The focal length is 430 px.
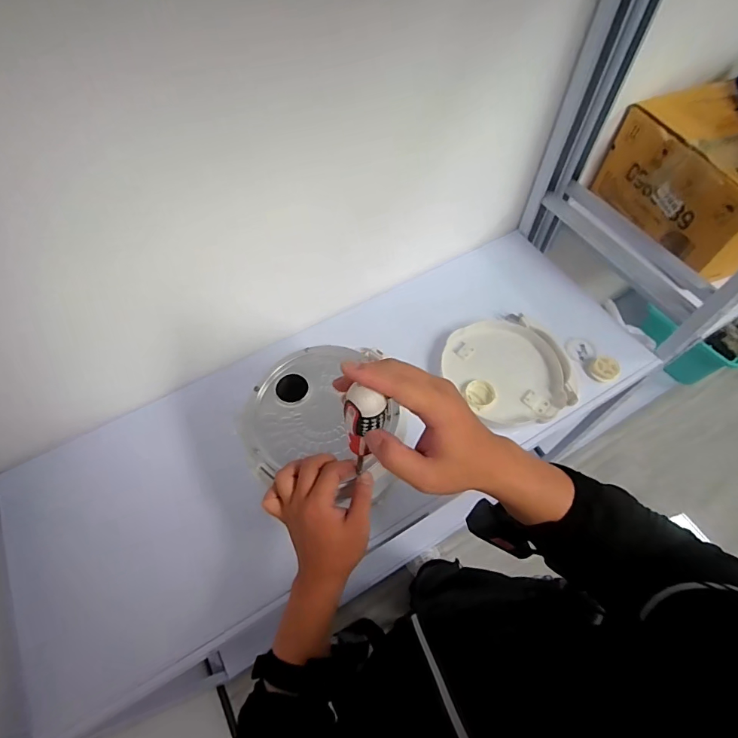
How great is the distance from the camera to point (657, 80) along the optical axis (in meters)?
0.904

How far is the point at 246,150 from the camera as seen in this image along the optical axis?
2.345 ft

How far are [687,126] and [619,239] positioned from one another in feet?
0.969

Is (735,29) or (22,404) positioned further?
(735,29)

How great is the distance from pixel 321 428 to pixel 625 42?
73.2 cm

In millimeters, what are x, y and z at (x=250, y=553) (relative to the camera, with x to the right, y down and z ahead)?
(-191, 297, 684)

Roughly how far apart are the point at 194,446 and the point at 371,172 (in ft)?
1.858

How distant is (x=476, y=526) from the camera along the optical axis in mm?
423

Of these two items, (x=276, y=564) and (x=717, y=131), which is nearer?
(x=276, y=564)

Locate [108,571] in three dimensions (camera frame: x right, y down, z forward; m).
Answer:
(-0.386, 0.300, 0.629)

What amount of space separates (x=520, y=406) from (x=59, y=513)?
0.758 m

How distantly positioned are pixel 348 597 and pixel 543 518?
47.95 inches

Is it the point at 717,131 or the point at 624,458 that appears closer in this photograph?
the point at 717,131

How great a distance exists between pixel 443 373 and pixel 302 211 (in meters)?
0.387

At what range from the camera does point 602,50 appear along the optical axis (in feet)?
2.137

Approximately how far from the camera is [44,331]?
0.656 meters

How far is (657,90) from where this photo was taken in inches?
35.99

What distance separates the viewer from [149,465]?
0.680 meters

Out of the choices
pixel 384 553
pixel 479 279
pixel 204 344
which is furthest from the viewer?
pixel 384 553

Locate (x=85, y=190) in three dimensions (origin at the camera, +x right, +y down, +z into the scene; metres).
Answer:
(-0.420, -0.264, 0.630)

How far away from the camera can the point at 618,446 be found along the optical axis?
199.9cm

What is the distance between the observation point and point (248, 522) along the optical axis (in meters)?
0.693

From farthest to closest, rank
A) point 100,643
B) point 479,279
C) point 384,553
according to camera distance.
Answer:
point 384,553
point 479,279
point 100,643
